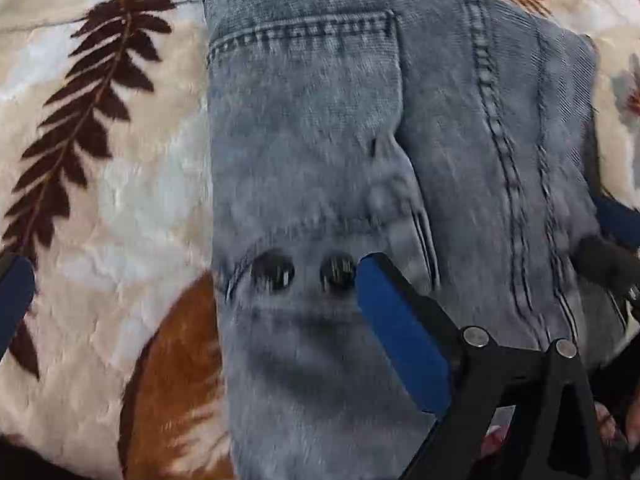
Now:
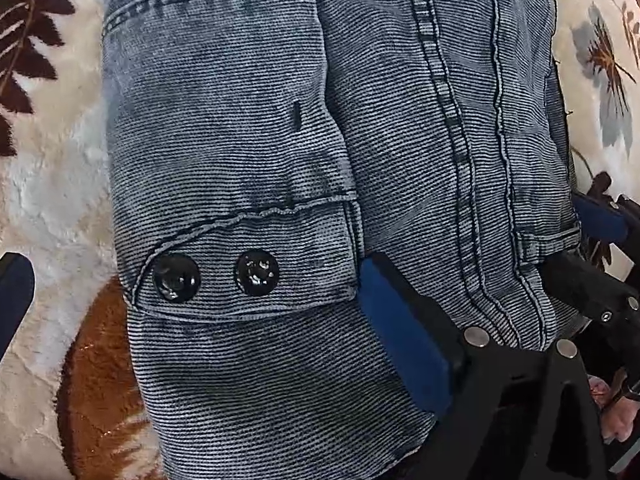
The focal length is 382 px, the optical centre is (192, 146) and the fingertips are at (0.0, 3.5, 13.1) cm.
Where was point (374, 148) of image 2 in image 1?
[440, 174]
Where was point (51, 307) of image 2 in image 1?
[135, 302]
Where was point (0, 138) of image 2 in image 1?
[96, 142]
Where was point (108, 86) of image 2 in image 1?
[216, 105]
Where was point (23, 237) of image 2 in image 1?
[115, 235]
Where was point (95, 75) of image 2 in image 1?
[192, 93]
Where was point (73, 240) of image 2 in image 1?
[164, 241]
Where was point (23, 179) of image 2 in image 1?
[119, 181]
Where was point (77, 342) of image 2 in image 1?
[156, 335]
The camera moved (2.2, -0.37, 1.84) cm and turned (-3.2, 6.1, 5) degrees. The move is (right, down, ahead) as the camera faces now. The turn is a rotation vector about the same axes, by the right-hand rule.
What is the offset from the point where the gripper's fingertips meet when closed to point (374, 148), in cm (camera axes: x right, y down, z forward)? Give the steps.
In image 1: (440, 174)
Lens distortion: too large to triangulate
Estimated depth ≈ 11.2 cm
Right of the camera ≈ 5.8 cm
Down from the camera ≈ 0.1 cm
From the fingertips = (right, down, depth) − fingertips = (5.8, 0.1, 11.2) − (0.0, 3.5, 13.1) = (5.8, -3.4, -1.9) cm
Would closing now pinch that exact spot? no
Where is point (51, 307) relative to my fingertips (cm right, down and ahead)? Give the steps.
In image 1: (135, 302)
Lens distortion: too large to triangulate
Estimated depth ≈ 13.9 cm
Right of the camera ≈ -5.8 cm
Down from the camera ≈ 6.6 cm
From the fingertips = (right, down, depth) − fingertips = (-5.8, 6.6, 13.9) − (0.0, 3.5, 13.1) = (-5.8, 3.1, 0.8) cm
Would closing now pinch that exact spot? no
